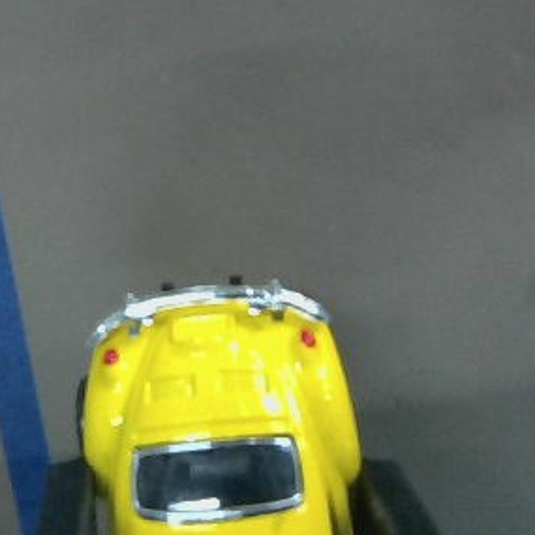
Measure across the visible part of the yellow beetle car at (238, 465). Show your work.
True span ≈ 4.6 cm
Edges: (92, 470), (358, 462)
Span in the image = √((358 - 92)² + (470 - 462)²) = 266 px
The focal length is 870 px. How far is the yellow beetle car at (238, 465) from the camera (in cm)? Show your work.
Depth = focal length · true span / span in the image = 870 · 4.6 / 266 = 15.0 cm
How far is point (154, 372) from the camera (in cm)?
15.0
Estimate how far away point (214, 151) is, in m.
0.18
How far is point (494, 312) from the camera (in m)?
0.18
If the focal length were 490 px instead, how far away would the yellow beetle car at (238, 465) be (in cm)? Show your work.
Depth = focal length · true span / span in the image = 490 · 4.6 / 266 = 8.5 cm
